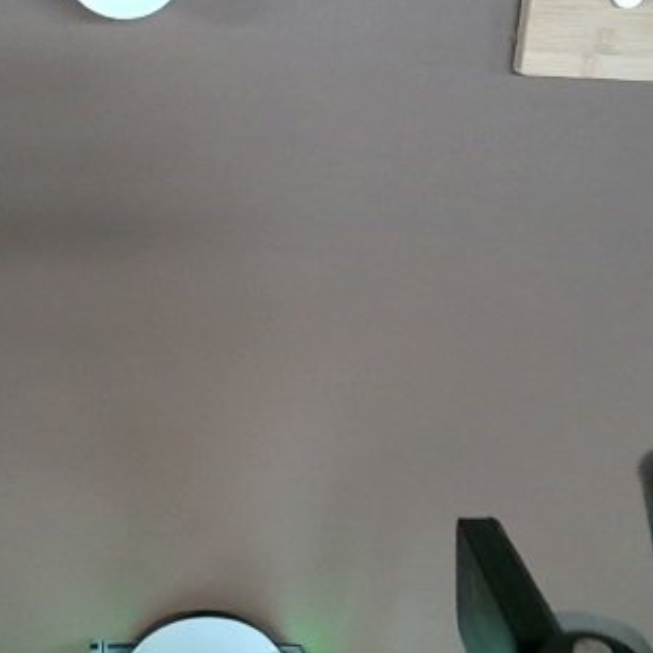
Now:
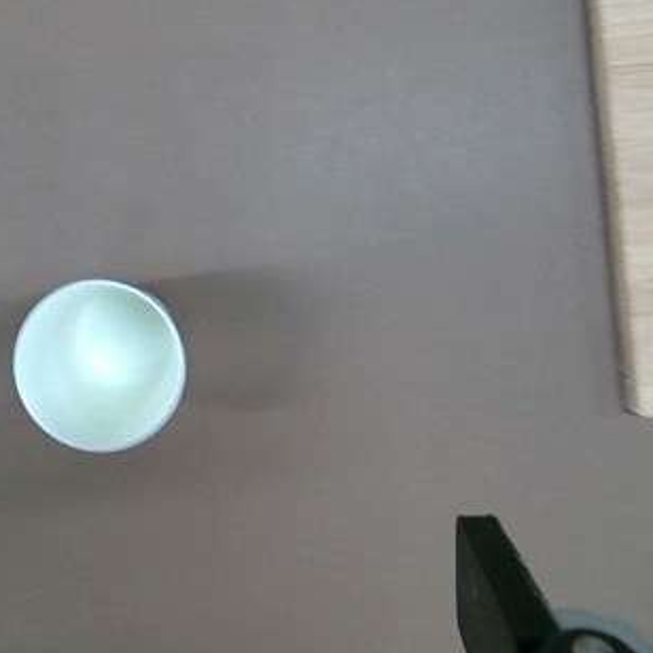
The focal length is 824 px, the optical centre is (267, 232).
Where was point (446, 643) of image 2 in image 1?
[345, 224]
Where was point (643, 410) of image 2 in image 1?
[523, 69]
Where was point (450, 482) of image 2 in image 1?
[371, 104]
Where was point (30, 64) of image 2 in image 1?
out of view
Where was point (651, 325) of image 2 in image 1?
[546, 3]
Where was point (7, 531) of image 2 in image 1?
[17, 95]
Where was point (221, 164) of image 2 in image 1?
out of view
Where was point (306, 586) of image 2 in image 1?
[248, 168]
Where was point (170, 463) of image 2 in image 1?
[155, 58]
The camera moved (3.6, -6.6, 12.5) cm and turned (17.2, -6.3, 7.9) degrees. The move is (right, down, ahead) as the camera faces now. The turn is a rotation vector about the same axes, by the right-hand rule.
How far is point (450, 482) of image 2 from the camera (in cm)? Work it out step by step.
Same point in image 1: (371, 104)
Lens distortion: small
Without the rotation = (371, 104) rotated by (-17.2, 6.3, -7.9) degrees = (463, 333)
Disparity in y = 333 − 482 = -149 px
Pixels from centre = 333 − 232 = 101 px
Depth = (focal length × move down − pixels from centre × move ahead) / disparity = (824 × (-6.6) − 101 × 12.5) / (-149) = (-5438.4 − 1262.5) / (-149) = -6700.9 / (-149) = 45.0 cm
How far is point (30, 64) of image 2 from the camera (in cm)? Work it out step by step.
Same point in image 1: out of view, so can't triangulate
Estimated depth ≈ 44.1 cm
